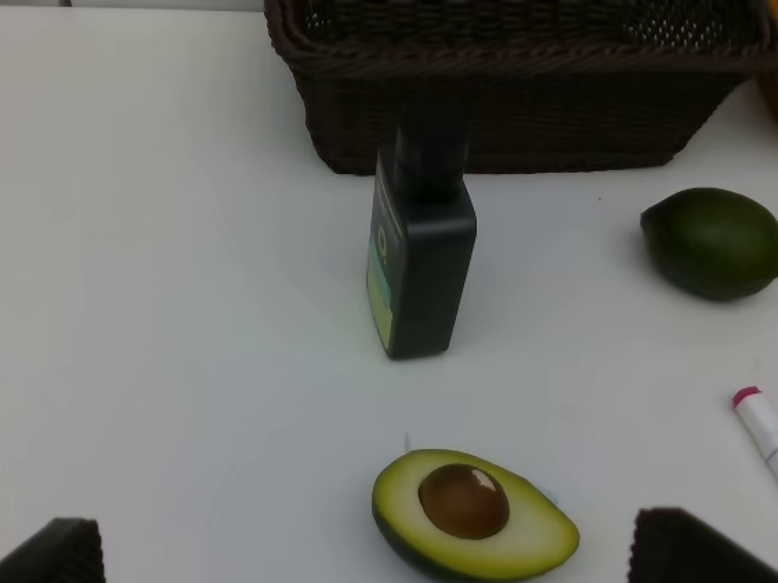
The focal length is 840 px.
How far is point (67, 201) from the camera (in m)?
0.512
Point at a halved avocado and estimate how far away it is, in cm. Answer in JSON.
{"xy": [474, 514], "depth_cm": 35.7}
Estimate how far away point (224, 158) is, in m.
0.543
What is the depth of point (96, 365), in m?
0.446
